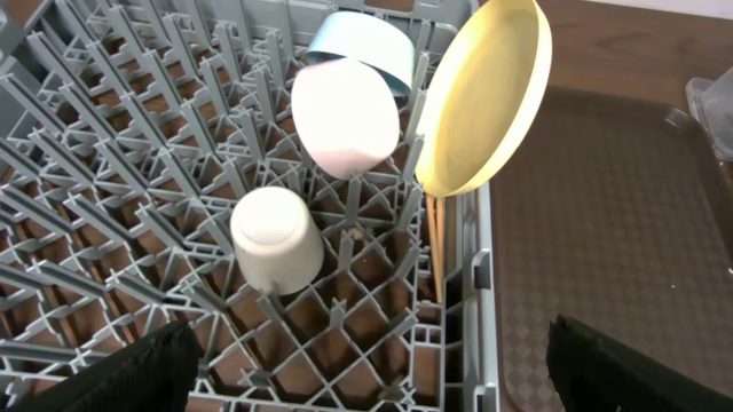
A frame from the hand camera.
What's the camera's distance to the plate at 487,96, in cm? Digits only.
33.9
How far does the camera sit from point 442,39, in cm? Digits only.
47.6
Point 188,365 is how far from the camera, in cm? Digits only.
10.1
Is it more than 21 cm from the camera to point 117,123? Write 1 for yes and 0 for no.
1
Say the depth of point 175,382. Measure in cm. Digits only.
9.2
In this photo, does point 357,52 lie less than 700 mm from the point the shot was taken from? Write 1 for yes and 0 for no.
1
